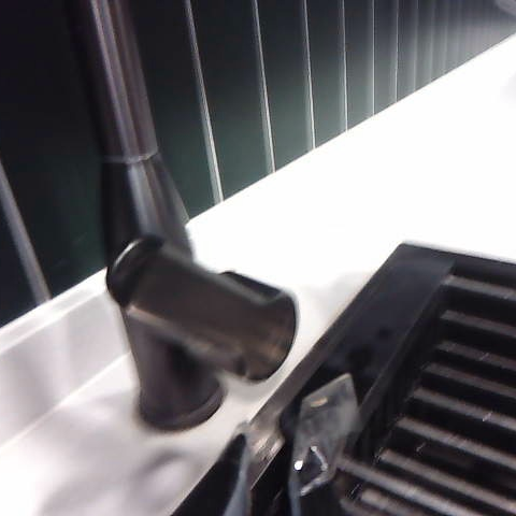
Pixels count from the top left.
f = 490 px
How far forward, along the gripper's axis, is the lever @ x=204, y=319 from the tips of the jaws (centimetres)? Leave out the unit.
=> 7.0
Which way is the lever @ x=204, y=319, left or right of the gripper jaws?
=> left
